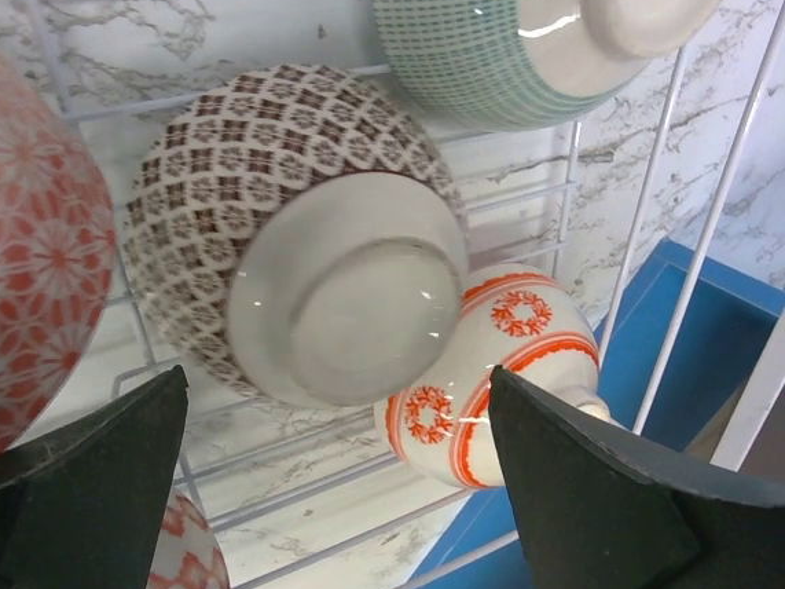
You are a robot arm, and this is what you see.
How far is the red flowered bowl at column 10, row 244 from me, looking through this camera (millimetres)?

Its depth is about 83mm.

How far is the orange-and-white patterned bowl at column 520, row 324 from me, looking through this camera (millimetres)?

Its depth is about 214mm.

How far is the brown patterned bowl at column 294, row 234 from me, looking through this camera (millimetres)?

Its depth is about 127mm.

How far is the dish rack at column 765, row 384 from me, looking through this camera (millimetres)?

Its depth is about 198mm.

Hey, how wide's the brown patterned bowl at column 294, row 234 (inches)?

Something like 4in.

